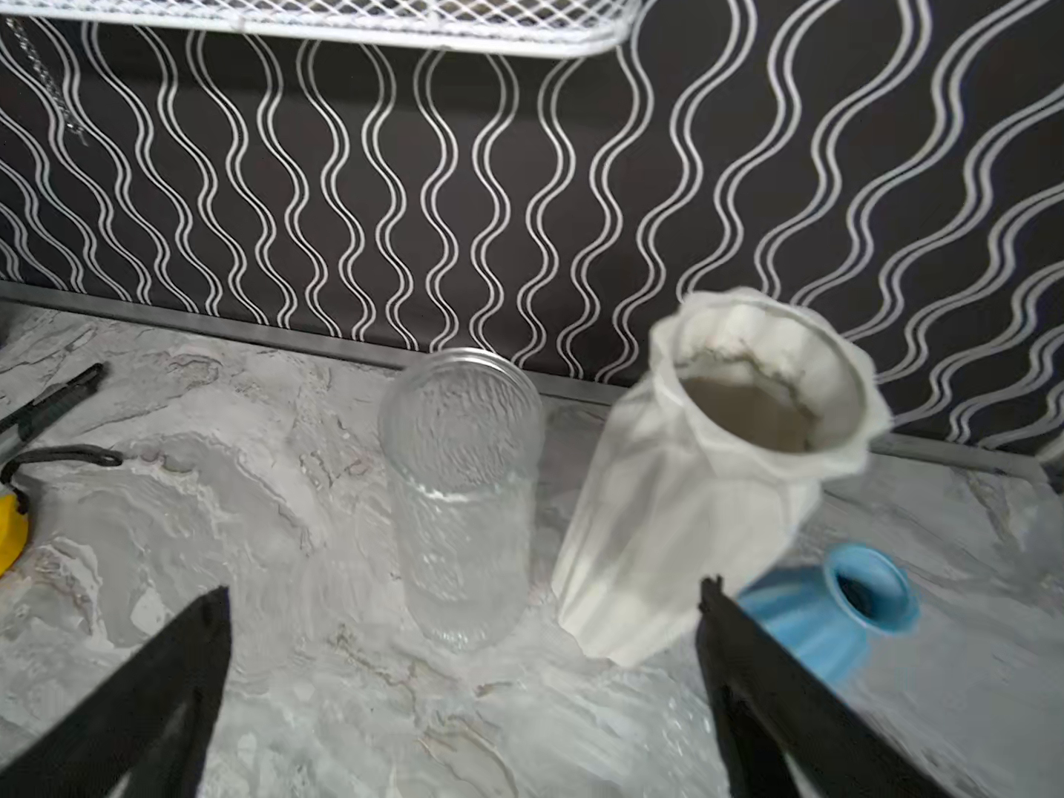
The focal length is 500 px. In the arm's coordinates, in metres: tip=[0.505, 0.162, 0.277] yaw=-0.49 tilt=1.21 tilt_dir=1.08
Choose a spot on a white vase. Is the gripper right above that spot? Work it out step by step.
White vase: at (705, 495)
Going straight down, the gripper lands at: (469, 772)
Gap right in the picture ≈ 0.077 m
Gap up in the picture ≈ 0.053 m
Picture right, in the arm's axes = (cos(yaw), sin(yaw)) = (cos(-0.49), sin(-0.49)) = (0.882, -0.471)
Picture up, in the arm's axes = (-sin(yaw), cos(yaw)) = (0.471, 0.882)
Move = gap right × picture right + gap up × picture up = 0.077 × (0.882, -0.471) + 0.053 × (0.471, 0.882) = (0.093, 0.010) m
Target = tip + move = (0.505, 0.162) + (0.093, 0.010) = (0.598, 0.172) m
Distance to move = √(0.093² + 0.010²) = 0.094 m
Lined up (within 0.02 m)? 0.094 ≥ 0.02, so no
